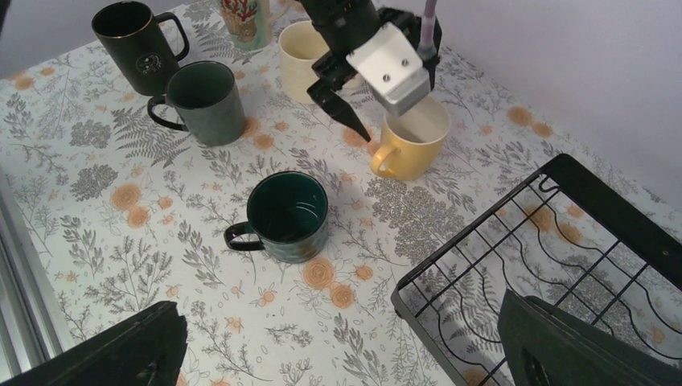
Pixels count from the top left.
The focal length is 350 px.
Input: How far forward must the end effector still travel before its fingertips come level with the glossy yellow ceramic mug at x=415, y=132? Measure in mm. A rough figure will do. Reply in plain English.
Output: Roughly 390 millimeters.
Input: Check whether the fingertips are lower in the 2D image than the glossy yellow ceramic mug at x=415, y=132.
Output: Yes.
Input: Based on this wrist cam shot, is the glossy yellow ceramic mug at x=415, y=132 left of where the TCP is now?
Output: no
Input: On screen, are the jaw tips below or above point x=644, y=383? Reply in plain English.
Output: In the photo, the jaw tips are above point x=644, y=383.
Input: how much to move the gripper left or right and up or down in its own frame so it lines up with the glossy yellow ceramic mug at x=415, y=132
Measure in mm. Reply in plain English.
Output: Move the gripper 86 millimeters to the right and 51 millimeters down.
